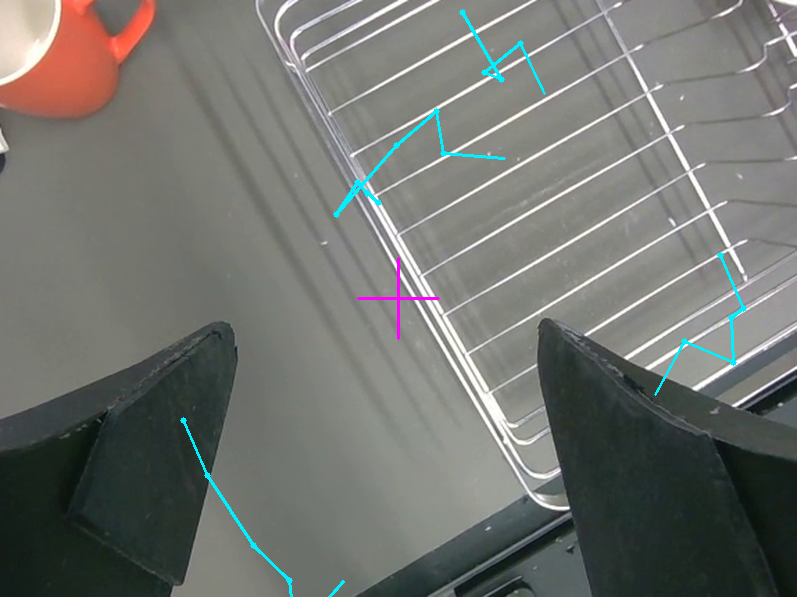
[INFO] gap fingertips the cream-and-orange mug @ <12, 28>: 13.1 inches
